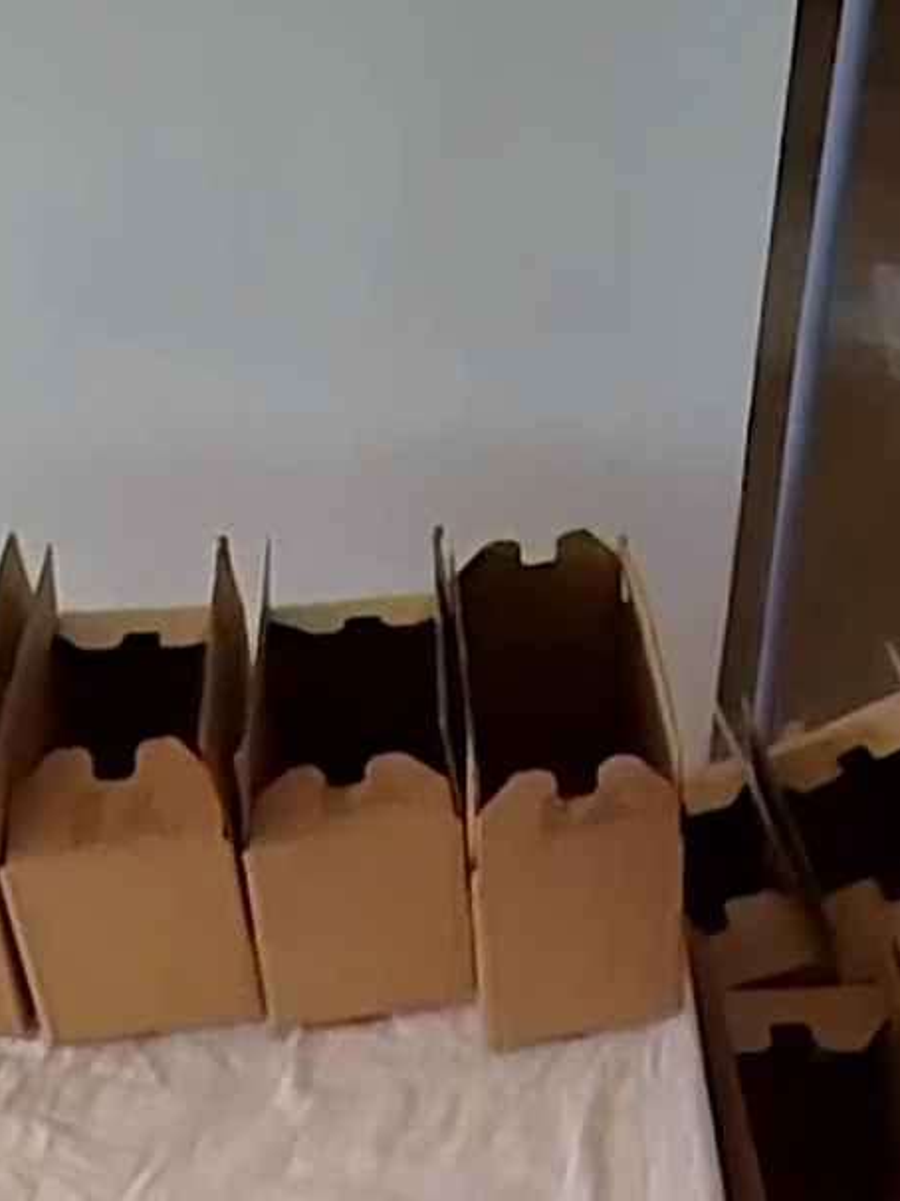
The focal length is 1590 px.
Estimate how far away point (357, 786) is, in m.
0.811
